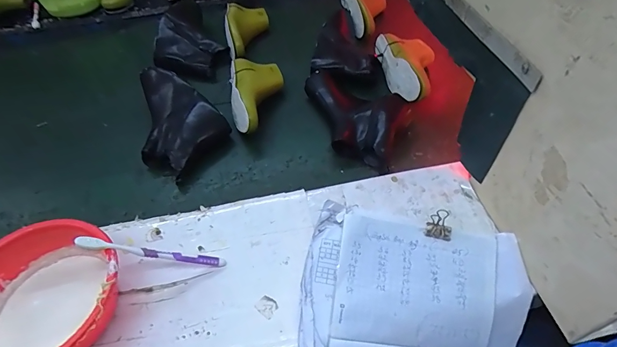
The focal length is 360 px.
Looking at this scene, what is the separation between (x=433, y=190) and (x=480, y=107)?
148 millimetres

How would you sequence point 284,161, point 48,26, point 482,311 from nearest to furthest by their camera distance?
point 482,311, point 284,161, point 48,26

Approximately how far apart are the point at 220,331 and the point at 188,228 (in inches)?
6.50

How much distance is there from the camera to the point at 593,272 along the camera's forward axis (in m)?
0.373

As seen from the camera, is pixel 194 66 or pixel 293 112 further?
pixel 194 66

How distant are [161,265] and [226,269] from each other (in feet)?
0.308

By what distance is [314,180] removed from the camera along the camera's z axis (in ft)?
2.146

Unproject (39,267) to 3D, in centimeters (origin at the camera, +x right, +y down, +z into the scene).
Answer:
(-37.4, 13.0, 50.2)

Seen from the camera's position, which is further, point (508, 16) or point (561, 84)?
point (508, 16)

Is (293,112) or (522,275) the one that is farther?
(293,112)

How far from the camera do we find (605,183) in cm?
34.4

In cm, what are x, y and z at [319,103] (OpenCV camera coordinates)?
(2.3, -14.5, 75.1)

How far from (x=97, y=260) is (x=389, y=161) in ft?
1.598

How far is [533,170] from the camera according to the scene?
432mm

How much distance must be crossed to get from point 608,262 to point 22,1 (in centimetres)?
152.2

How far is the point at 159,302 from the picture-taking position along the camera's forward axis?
488mm

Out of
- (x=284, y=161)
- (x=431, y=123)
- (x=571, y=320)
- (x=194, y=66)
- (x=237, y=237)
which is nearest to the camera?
(x=571, y=320)

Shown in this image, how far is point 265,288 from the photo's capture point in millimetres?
490

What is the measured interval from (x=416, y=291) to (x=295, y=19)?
0.815 metres

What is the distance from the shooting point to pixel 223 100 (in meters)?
0.794

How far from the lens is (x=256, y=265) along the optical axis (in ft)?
1.680

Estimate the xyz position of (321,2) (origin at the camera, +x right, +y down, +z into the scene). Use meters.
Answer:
(0.036, -0.483, 1.019)

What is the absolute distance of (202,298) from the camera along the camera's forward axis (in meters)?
0.487
